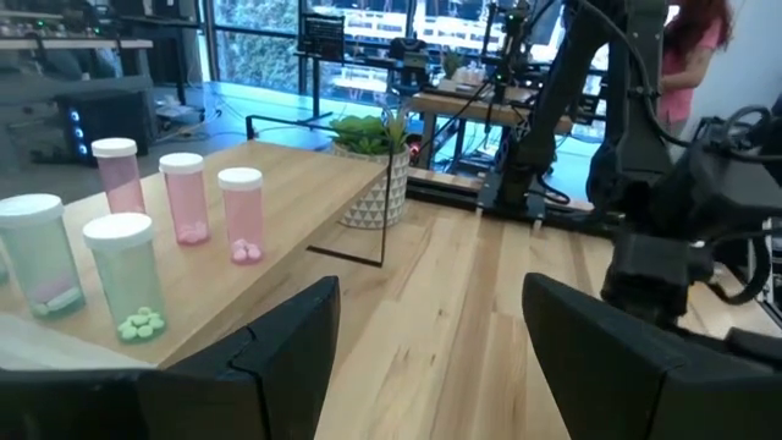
What's the spacing between the jaw tips and the white cap at (28, 209)? Answer: Roughly 0.200 m
Let me know the depth of the pink white-capped medicine bottle at (240, 181). Answer: Roughly 0.245 m
Align with the pink white-capped medicine bottle at (240, 181): left or right? Answer: Left
